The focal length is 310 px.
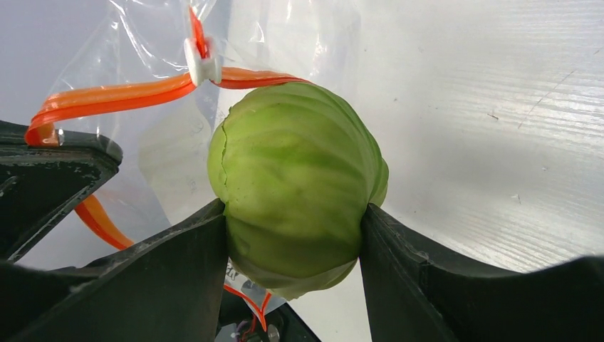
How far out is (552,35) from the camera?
0.202m

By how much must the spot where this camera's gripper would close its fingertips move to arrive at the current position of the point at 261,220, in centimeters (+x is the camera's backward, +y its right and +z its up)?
(3.9, -1.1, 0.0)

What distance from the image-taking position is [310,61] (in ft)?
1.293

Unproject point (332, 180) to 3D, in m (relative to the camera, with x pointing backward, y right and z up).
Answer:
(-0.113, 0.012, -0.004)

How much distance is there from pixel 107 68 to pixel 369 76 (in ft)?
1.499

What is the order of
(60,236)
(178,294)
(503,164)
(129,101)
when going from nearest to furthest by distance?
(178,294)
(129,101)
(503,164)
(60,236)

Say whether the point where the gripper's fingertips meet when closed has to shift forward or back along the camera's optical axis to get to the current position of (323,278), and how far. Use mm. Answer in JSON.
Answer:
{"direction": "back", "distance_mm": 33}

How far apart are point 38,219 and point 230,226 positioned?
9.8cm

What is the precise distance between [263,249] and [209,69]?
0.073 meters

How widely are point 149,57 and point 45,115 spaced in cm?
50.0

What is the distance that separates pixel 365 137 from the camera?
134 mm

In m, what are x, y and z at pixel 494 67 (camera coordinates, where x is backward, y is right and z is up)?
(-0.229, 0.147, 0.077)

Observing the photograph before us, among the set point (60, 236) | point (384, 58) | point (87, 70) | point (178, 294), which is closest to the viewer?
point (178, 294)

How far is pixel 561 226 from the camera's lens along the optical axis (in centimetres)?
19.8

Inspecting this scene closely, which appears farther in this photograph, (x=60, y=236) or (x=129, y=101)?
(x=60, y=236)

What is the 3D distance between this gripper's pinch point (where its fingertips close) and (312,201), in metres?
0.041

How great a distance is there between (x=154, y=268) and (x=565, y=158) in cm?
24.3

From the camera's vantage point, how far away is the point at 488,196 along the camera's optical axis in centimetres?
23.1

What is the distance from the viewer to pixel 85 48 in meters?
0.500

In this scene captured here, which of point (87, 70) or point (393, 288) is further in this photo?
point (87, 70)

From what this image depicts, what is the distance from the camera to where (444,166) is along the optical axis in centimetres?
25.9

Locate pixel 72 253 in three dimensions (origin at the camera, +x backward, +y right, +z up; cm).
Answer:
(-59.6, -44.6, -16.4)

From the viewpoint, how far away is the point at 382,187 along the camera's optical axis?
142mm

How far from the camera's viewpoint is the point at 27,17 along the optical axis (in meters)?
0.454

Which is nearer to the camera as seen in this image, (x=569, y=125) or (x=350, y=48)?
(x=569, y=125)

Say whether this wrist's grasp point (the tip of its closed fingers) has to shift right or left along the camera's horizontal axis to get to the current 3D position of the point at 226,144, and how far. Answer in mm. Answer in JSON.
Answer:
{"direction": "left", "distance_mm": 26}

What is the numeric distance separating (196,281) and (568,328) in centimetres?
8.9
